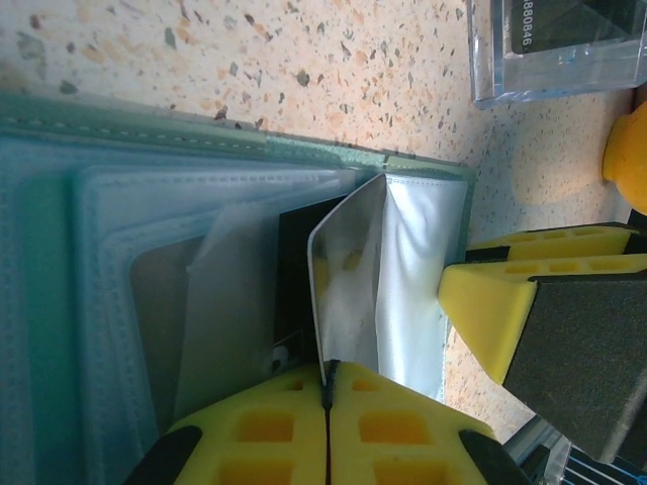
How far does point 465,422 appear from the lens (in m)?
0.063

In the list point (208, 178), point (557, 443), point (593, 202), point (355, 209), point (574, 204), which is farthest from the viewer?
point (557, 443)

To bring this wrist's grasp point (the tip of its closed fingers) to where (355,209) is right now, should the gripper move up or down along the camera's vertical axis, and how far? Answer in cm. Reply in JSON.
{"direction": "up", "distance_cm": 4.3}

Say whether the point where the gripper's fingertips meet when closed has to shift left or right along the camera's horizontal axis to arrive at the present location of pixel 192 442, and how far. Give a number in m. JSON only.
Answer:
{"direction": "left", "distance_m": 0.021}

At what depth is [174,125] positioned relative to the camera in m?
0.071

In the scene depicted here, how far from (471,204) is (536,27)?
6.6 centimetres

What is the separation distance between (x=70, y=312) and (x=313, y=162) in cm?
6.0

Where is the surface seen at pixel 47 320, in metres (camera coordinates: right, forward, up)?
(-0.045, 0.063, -0.013)

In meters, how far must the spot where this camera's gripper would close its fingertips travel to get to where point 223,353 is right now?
0.026

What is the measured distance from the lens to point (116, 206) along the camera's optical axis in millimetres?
65

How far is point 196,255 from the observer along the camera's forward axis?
7.8cm

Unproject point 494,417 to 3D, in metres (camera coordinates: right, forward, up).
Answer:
(0.117, 0.265, -0.120)

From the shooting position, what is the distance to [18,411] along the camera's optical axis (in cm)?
6.2

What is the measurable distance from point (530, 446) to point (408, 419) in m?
0.385

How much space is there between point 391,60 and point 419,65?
14 mm

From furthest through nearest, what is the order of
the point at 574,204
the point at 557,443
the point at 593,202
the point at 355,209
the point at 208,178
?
the point at 557,443, the point at 593,202, the point at 574,204, the point at 355,209, the point at 208,178

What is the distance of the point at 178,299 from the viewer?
0.077 m

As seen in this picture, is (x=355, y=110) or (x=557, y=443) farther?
(x=557, y=443)

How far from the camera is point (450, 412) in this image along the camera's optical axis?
0.219ft

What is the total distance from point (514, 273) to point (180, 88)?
0.371ft

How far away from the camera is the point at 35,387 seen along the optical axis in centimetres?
6.3

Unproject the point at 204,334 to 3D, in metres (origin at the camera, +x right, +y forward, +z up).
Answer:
(-0.025, 0.083, -0.020)

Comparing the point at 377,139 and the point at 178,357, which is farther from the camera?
the point at 377,139

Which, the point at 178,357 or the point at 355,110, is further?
the point at 355,110

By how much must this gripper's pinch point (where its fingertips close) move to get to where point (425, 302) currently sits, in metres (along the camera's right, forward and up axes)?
(0.036, 0.053, 0.012)

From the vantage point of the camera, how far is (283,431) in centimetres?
6.9
